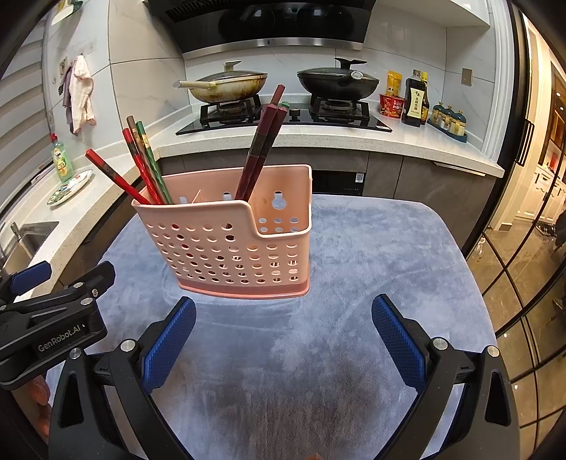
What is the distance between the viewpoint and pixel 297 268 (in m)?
0.236

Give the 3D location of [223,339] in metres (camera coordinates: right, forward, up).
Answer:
(-0.070, 0.227, -0.117)

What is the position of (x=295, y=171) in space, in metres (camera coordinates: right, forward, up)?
(0.011, 0.214, 0.067)

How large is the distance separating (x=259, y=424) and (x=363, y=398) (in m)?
0.107

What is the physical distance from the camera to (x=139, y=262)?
31.9 centimetres

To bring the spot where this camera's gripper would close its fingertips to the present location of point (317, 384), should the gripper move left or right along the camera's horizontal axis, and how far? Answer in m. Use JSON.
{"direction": "right", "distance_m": 0.033}

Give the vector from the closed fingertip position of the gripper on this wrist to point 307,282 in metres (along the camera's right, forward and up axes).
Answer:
(0.028, 0.144, -0.020)

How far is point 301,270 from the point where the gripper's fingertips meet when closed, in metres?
0.113

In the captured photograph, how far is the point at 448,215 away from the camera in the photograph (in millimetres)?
715

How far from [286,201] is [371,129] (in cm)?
57.7

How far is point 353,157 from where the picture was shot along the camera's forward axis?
606mm

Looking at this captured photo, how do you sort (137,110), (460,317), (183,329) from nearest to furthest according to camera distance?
(183,329)
(460,317)
(137,110)

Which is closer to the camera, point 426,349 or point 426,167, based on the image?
point 426,349

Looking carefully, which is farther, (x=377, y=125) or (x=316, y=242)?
(x=377, y=125)

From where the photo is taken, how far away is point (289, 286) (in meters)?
0.258

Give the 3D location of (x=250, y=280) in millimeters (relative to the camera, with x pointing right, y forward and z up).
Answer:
(-38, 247, -49)

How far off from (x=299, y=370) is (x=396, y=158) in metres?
0.645

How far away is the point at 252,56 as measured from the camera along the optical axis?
0.809m

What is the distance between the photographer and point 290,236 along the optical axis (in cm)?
19.8

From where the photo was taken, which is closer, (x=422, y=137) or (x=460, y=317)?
(x=460, y=317)

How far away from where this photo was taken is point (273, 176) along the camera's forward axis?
0.221 metres

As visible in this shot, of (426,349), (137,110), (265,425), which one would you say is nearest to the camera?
(426,349)

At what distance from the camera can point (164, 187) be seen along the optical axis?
0.745 ft

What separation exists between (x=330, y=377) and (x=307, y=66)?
1189mm

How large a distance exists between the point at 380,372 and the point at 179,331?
0.671 ft

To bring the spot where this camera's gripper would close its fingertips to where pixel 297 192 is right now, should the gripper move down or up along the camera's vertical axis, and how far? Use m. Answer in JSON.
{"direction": "up", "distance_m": 0.084}

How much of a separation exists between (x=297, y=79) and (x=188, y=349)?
1.162m
